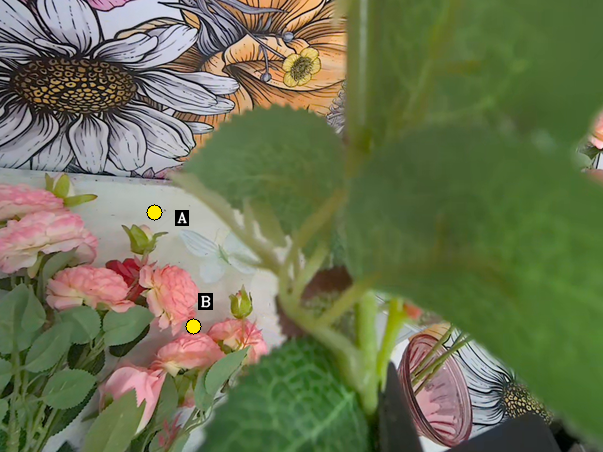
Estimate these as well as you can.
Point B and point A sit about six inches from each other.
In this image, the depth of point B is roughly twenty inches.
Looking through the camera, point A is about twenty-two inches away.
